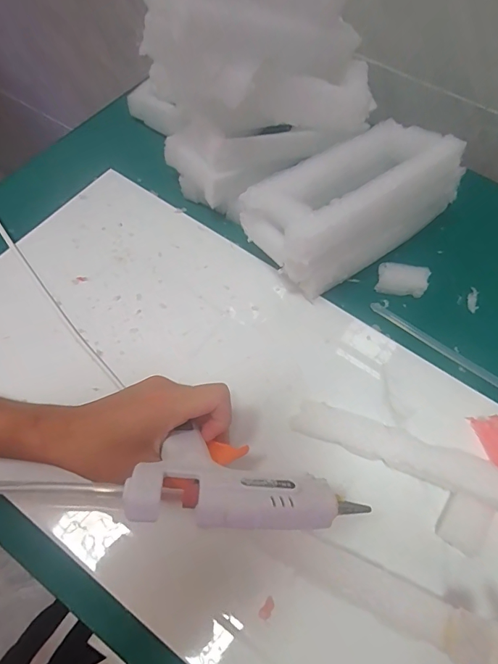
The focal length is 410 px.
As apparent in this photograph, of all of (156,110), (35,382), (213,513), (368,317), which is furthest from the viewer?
(156,110)

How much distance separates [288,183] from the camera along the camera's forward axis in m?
0.366

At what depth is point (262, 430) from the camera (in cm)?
33.8

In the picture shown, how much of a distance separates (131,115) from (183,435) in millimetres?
418

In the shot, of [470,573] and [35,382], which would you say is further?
[35,382]

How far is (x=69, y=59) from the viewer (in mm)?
1035

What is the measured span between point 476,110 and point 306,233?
0.342 m

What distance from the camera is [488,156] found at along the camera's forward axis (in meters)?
0.524

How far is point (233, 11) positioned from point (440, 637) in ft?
1.466

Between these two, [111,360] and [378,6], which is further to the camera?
[378,6]

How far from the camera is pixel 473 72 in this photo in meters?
0.489

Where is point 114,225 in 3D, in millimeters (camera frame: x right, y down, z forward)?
(-141, -111, 432)

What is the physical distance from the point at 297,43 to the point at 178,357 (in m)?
0.283

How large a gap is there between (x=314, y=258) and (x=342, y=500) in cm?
18.7

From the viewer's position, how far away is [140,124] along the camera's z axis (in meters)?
0.515

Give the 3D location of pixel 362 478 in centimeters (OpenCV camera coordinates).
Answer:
(9.0, 11.7, 32.3)

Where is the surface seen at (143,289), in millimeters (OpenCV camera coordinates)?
(-102, -40, 397)

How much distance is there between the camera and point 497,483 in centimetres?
30.0

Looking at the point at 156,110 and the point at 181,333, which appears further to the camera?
the point at 156,110

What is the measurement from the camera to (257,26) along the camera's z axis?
32.1cm

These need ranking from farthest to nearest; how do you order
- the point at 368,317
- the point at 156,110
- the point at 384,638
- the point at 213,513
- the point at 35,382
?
the point at 156,110
the point at 368,317
the point at 35,382
the point at 384,638
the point at 213,513

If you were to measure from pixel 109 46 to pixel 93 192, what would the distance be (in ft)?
2.538

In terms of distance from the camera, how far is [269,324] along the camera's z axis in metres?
0.388
